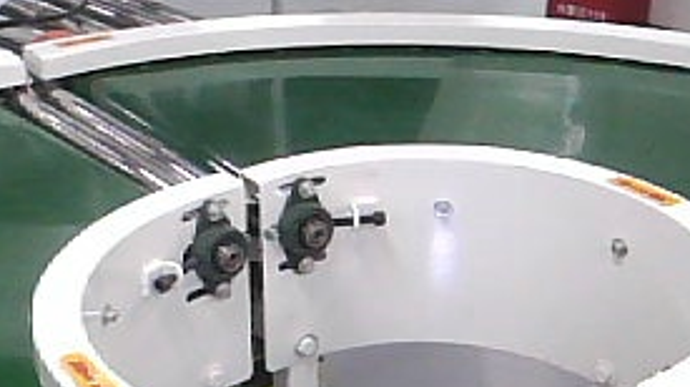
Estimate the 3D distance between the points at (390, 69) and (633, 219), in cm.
69.6
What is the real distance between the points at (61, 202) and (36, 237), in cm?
9.1
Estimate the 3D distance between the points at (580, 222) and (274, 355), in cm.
36.5
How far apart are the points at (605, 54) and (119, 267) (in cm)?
89.4
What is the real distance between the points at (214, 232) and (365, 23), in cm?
68.5
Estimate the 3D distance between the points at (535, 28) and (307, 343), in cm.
66.6
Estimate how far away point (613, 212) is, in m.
1.245
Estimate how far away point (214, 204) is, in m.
1.236
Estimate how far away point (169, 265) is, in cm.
120.2
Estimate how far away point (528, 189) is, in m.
1.303
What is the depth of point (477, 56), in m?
1.794
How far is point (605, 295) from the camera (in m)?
1.283
